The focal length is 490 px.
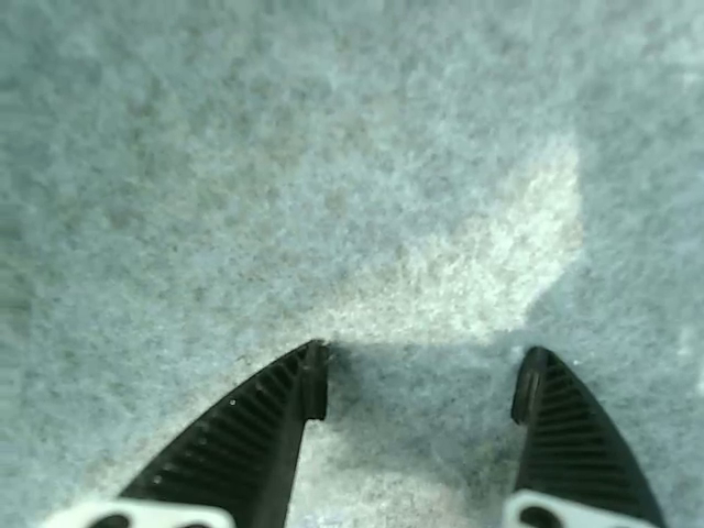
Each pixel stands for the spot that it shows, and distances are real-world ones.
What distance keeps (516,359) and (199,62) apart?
9.6 cm

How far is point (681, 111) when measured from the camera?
0.098 m

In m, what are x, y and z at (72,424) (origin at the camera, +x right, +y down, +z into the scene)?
(-0.077, 0.042, 0.131)

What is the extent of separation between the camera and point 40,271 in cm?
11.6

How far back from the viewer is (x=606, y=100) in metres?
0.098

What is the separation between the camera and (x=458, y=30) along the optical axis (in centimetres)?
9.4

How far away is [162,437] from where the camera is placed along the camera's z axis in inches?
5.18

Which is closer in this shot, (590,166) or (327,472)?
(590,166)

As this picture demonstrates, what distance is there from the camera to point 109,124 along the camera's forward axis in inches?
4.05

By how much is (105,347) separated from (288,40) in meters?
0.084

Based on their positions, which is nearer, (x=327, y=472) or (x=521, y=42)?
(x=521, y=42)

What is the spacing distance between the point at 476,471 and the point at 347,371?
0.150 ft

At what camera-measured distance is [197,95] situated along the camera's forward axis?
3.95 inches

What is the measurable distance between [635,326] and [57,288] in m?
0.135

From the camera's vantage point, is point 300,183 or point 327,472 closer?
point 300,183

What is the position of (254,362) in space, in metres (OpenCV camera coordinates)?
(-0.027, 0.024, 0.122)

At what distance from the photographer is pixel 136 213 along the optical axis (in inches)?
4.32

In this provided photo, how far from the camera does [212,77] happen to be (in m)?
0.099

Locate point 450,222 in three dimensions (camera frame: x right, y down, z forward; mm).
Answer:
(19, -9, 108)

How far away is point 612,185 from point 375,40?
57 mm
